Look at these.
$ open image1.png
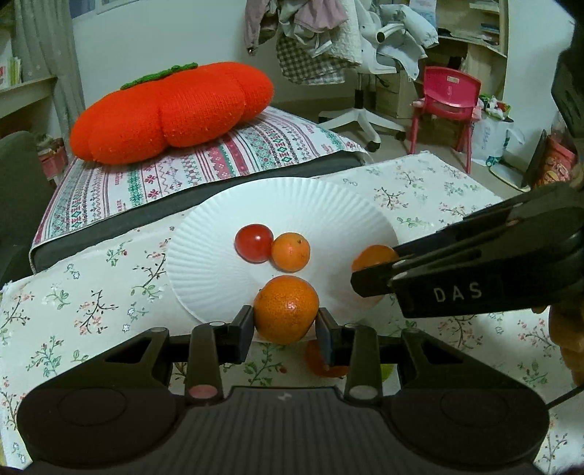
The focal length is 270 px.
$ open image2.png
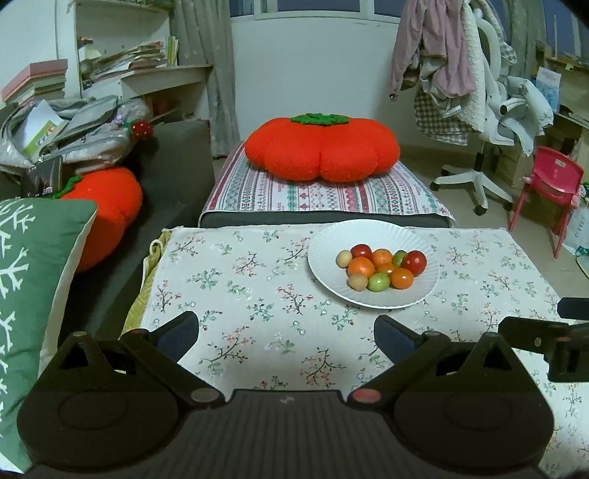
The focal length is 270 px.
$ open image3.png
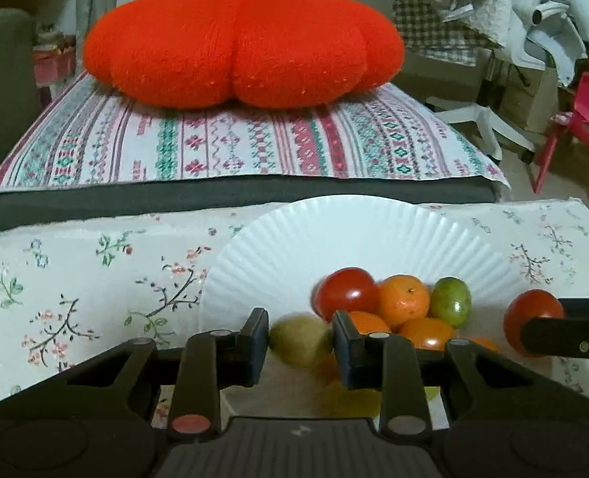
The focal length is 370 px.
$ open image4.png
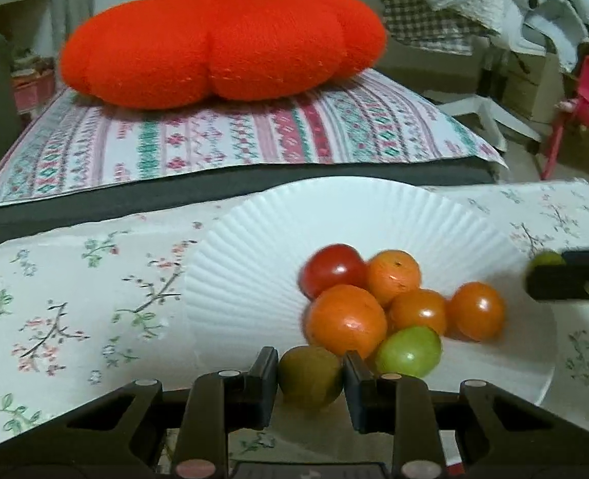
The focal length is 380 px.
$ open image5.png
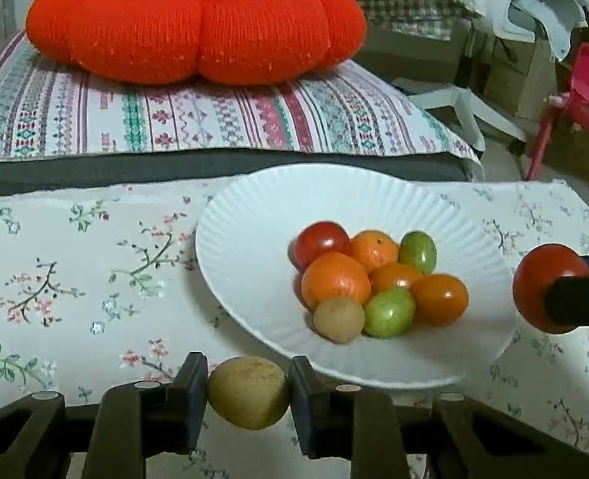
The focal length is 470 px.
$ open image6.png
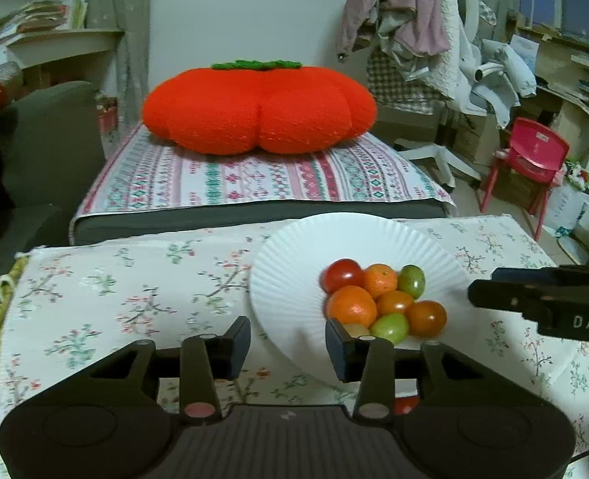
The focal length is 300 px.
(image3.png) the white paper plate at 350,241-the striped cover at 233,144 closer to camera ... The white paper plate
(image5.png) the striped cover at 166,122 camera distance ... 0.381 meters
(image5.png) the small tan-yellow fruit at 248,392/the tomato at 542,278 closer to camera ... The small tan-yellow fruit
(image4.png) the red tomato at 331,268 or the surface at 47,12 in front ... The red tomato at 331,268
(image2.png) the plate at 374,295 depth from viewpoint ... 0.373 meters
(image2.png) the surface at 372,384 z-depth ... 0.063 meters
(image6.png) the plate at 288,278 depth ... 0.263 meters
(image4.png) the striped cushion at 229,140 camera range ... 0.316 meters
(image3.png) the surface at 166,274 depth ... 0.241 meters
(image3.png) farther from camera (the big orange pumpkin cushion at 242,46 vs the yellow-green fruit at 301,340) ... The big orange pumpkin cushion
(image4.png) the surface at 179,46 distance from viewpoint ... 0.275 meters
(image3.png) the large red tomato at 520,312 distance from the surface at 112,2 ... 1.864 meters
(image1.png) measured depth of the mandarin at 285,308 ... 0.137 meters
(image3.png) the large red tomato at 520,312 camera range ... 0.163 meters
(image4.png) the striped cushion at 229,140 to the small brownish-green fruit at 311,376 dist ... 0.235 meters
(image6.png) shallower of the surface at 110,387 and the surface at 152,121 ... The surface at 110,387
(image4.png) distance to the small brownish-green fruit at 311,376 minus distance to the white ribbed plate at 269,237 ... -0.113 meters
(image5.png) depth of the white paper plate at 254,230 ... 0.317 meters
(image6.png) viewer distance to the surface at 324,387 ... 0.203 meters
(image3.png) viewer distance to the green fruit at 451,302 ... 0.208 meters
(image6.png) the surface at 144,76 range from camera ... 1.402 meters
